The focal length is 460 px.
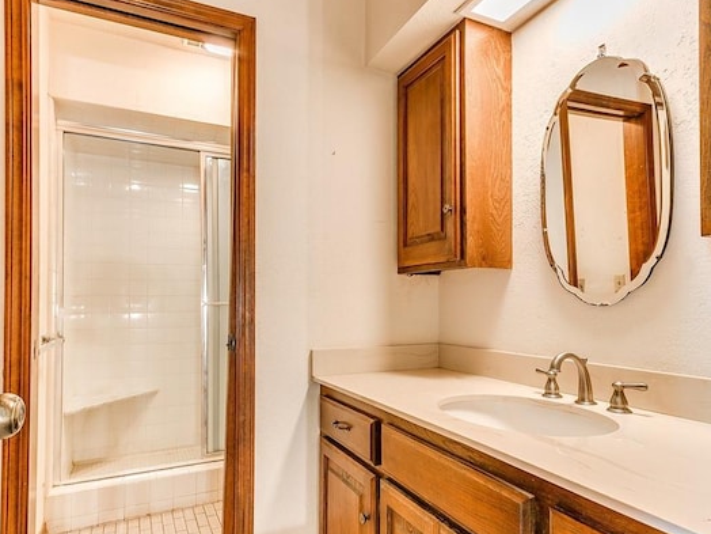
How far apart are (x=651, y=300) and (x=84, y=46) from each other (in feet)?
8.94

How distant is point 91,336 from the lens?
2882 mm

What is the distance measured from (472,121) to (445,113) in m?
0.11

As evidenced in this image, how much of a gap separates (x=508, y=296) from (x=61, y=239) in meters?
2.53

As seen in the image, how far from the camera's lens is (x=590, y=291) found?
1.33 metres

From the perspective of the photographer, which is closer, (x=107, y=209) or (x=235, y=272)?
(x=235, y=272)

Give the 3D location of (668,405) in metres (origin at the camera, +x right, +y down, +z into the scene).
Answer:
(0.78, 0.35, 1.08)

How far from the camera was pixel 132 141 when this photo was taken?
9.41 ft

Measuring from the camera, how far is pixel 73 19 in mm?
2369

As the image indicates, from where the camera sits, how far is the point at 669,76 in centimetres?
116

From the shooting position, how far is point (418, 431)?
3.78ft

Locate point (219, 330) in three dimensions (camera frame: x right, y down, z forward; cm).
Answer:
(-87, 41, 299)

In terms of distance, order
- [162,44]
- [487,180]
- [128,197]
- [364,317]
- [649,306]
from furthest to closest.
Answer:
[128,197] > [162,44] > [364,317] > [487,180] > [649,306]

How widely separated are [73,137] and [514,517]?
3.00 m

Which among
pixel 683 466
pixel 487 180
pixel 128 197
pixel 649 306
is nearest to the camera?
pixel 683 466

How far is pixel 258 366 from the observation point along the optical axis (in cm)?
175

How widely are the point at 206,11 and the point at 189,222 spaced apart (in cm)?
163

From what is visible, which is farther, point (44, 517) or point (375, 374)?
point (44, 517)

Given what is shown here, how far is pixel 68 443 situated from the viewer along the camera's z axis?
2650 millimetres

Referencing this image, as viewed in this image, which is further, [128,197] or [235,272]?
[128,197]

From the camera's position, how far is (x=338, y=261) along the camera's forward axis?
1904 millimetres

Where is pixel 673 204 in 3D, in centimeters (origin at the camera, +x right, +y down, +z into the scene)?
(81, -16, 113)

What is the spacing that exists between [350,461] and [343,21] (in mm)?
1730
